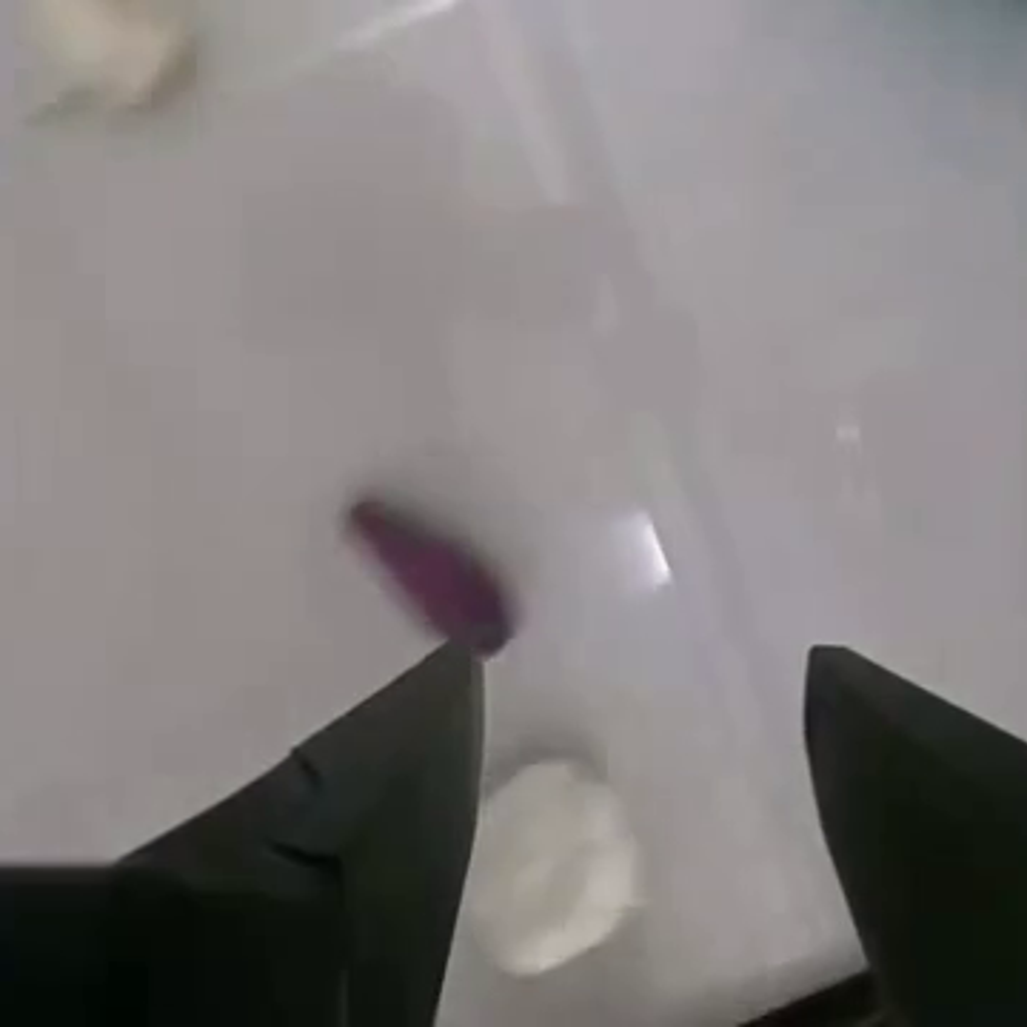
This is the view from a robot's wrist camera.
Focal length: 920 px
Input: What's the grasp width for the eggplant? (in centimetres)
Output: The true width of the eggplant is 2.1 cm.
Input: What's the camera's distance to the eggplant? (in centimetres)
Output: From the viewpoint of this photo, the eggplant is 25.3 cm away.
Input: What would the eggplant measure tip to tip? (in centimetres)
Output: In the real world, the longest dimension of the eggplant is about 5.7 cm.
